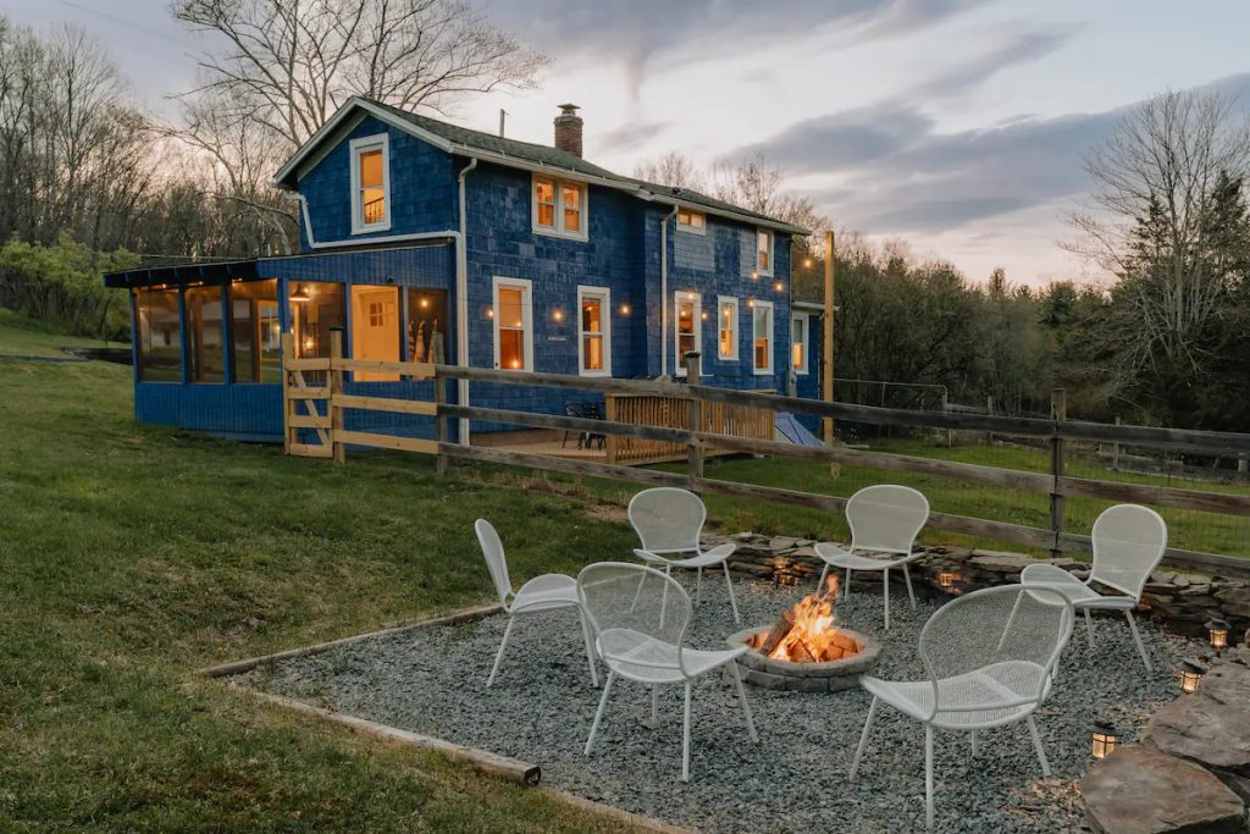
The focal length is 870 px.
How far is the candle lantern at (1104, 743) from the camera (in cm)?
415.2
